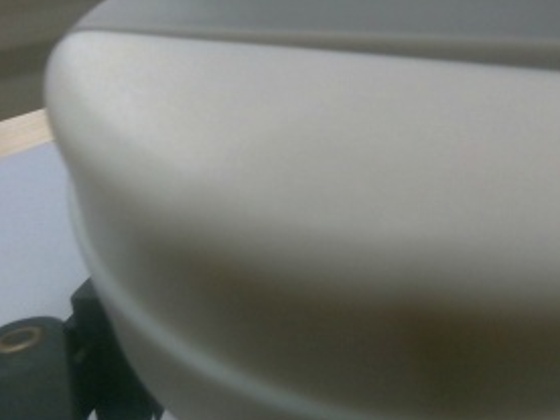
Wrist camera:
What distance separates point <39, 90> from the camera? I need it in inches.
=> 51in
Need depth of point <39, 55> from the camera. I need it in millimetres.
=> 1256mm
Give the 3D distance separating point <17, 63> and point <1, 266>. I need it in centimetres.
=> 126cm
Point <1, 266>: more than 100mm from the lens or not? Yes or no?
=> Yes
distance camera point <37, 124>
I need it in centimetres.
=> 34cm
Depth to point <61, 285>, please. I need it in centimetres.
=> 18cm
